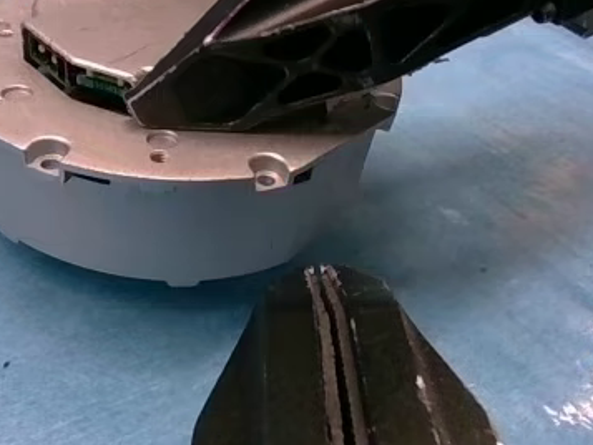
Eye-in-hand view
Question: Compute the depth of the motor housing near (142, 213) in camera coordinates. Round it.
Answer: ~4in

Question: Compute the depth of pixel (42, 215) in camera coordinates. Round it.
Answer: ~5in

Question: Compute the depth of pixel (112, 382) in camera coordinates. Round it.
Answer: ~5in

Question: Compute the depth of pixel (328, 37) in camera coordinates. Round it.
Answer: ~4in

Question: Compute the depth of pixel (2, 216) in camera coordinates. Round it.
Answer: ~5in

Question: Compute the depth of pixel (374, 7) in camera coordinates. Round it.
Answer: ~4in

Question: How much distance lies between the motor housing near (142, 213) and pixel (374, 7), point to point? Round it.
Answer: ~2in

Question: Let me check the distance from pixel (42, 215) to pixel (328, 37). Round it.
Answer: ~2in

